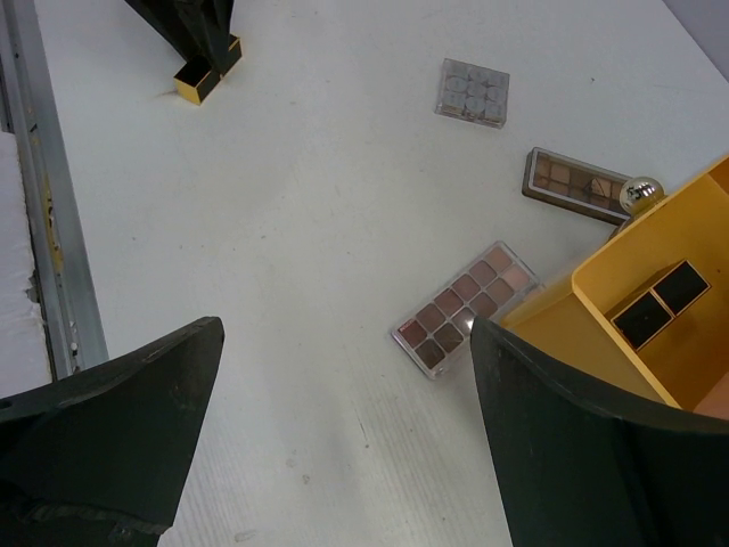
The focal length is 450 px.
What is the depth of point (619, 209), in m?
0.42
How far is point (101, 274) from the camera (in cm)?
34.4
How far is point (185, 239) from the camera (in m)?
0.36
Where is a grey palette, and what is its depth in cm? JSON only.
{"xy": [474, 91], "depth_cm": 44.5}
